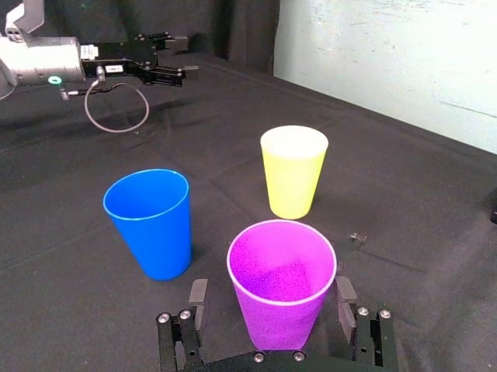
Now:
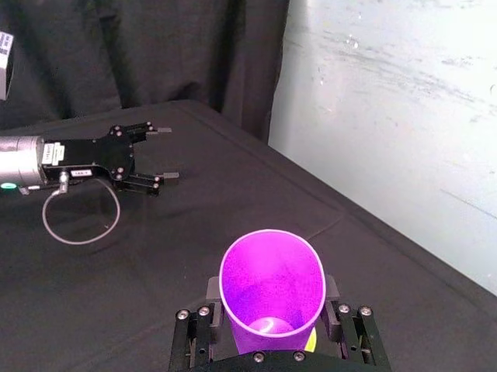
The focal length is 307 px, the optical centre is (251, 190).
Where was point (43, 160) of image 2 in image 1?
[82, 56]
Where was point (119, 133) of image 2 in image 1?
[142, 39]
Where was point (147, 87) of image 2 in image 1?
hidden
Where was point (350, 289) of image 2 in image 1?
[357, 155]
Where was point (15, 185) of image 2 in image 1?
[60, 79]
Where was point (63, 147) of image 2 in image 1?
[96, 48]
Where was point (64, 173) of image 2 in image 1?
[99, 67]
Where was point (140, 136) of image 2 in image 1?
[160, 43]
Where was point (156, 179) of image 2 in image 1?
[179, 70]
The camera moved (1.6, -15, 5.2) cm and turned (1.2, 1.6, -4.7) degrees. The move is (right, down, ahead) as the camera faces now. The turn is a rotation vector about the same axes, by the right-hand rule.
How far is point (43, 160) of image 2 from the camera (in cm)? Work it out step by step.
Same point in image 1: (82, 56)
Lens distortion: small
With the camera's turn undone = (82, 56) rotated by (-1.2, -1.6, 4.7) degrees = (84, 48)
Disparity in y = 48 - 160 = -112 px
Pixels from centre = 48 - 190 = -142 px
Depth = (focal length * move down - pixels from centre * move ahead) / disparity = (307 * (-15) - (-142) * 5.2) / (-112) = (-4605 - (-738.4)) / (-112) = -3866.6 / (-112) = 34.5 cm
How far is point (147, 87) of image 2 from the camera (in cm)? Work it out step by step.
Same point in image 1: hidden, so can't triangulate
Depth by eye ≈ 79.2 cm
